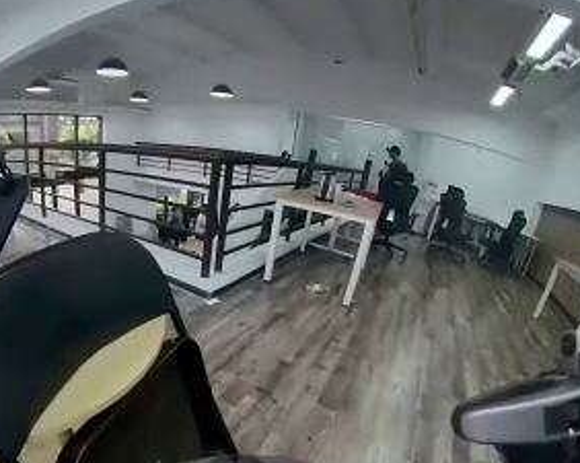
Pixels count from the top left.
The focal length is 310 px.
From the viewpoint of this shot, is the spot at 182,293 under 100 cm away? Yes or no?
no
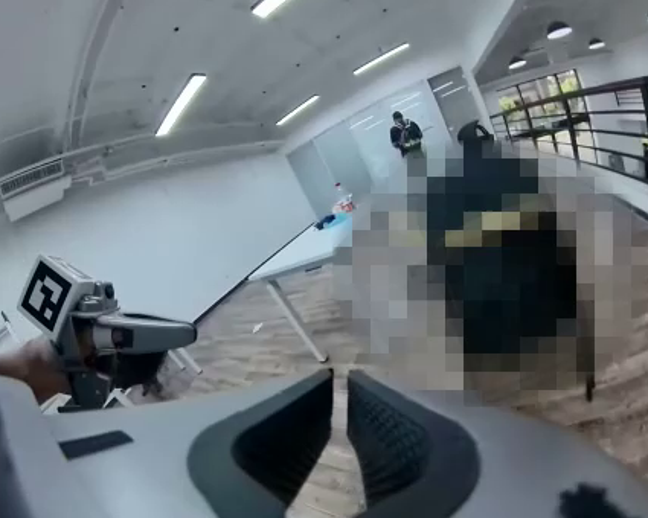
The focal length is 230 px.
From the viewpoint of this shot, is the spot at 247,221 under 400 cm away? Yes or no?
no
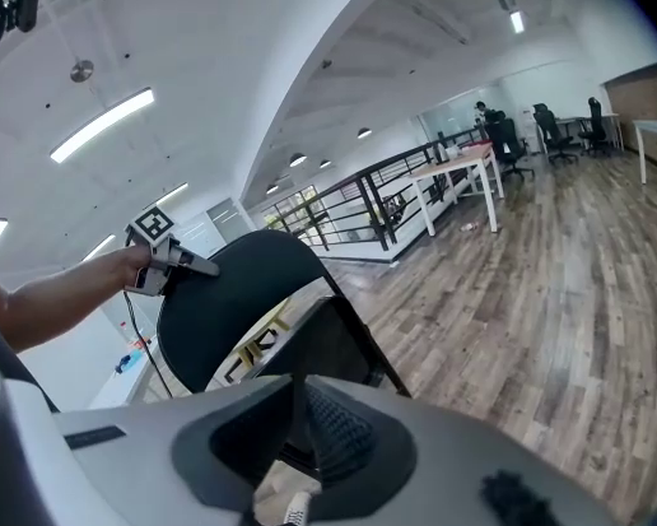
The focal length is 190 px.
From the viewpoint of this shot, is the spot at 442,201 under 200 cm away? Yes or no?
no
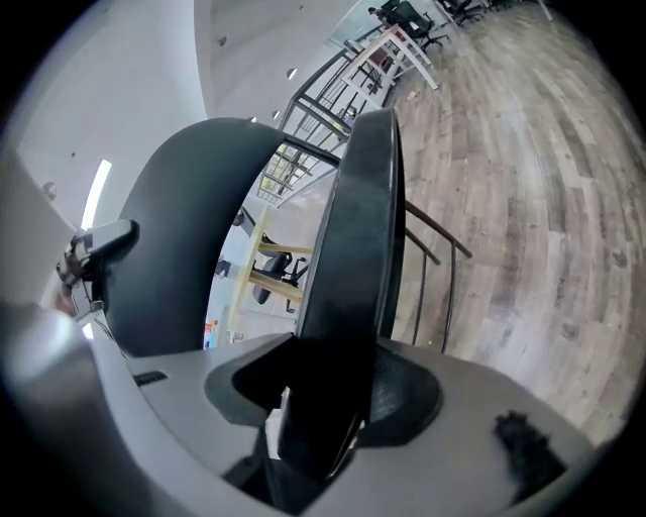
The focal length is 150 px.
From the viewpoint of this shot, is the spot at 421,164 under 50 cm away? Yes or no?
no
